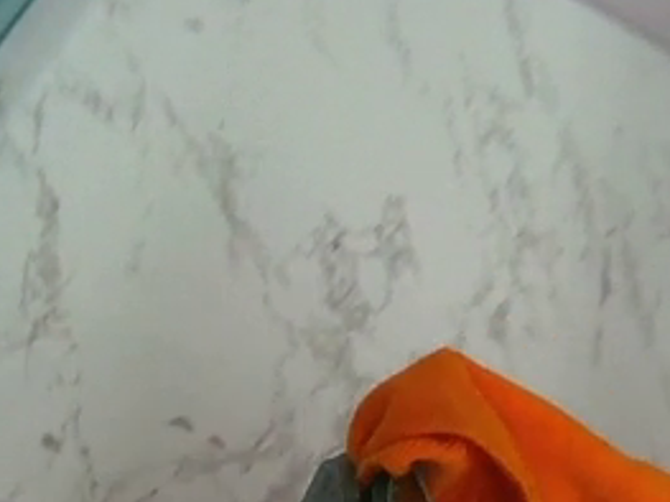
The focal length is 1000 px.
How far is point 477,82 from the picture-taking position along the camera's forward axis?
2.149ft

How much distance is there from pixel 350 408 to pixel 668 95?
369 mm

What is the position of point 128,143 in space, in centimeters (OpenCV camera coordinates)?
(-10.7, -5.4, 53.2)

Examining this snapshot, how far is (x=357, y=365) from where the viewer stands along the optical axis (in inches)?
21.28

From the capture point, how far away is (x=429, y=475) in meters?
0.136

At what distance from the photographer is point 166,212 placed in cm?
52.6

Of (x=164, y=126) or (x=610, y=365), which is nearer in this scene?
(x=164, y=126)

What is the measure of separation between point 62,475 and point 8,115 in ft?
0.594

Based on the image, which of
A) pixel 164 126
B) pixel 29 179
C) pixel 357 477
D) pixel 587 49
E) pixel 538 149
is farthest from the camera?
pixel 587 49

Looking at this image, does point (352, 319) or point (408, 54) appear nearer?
point (352, 319)

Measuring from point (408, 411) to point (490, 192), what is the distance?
0.497 m

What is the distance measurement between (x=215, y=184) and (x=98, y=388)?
5.16 inches

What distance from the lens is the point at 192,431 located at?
48.7 centimetres

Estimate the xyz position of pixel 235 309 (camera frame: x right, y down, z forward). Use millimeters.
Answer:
(-51, 31, 522)

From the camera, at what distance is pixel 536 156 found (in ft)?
2.144

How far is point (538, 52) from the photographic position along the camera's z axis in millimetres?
690

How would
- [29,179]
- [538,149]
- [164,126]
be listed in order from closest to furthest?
1. [29,179]
2. [164,126]
3. [538,149]

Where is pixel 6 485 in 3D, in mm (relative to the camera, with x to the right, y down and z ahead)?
(-146, 105, 442)

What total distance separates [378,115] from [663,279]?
0.225 m

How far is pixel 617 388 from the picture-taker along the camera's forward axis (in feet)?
2.005

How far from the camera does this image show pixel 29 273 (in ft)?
1.585

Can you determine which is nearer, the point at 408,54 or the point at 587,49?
the point at 408,54

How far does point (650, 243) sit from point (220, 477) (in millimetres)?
347
